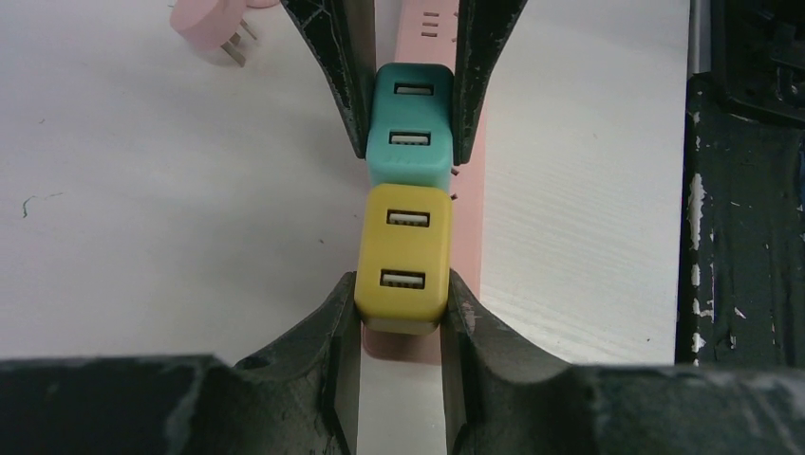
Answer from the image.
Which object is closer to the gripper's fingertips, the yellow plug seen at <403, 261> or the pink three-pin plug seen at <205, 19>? The yellow plug
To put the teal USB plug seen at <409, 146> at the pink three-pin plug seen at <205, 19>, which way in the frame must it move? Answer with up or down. Up
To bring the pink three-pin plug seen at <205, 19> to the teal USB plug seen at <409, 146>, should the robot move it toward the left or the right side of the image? Right
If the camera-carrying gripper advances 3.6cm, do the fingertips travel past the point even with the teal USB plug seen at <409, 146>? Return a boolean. True
